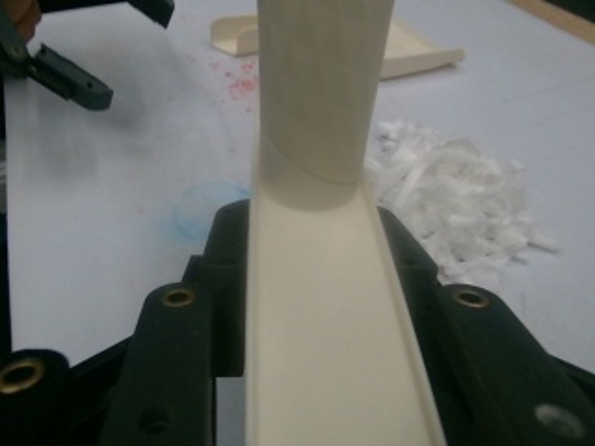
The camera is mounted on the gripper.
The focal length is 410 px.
Question: Do you have the scraps in sight? Write 1 for yes and 0 for no.
Answer: 1

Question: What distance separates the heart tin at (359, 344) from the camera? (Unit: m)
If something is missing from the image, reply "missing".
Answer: missing

